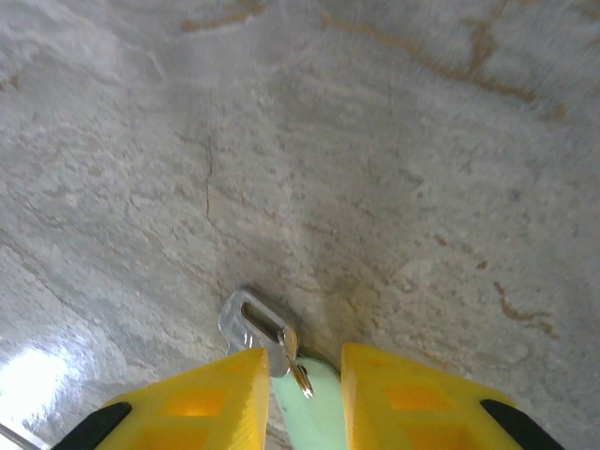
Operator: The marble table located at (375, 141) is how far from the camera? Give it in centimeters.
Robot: 7.5 centimeters.
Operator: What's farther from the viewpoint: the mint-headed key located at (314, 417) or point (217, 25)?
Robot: The mint-headed key located at (314, 417).
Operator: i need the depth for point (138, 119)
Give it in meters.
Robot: 0.097 meters.
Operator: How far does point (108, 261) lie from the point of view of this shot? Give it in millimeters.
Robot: 119 millimeters.
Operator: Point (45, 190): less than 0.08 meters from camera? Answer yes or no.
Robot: No.
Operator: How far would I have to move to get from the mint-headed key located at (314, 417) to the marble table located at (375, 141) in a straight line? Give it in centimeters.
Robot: 7.8 centimeters.
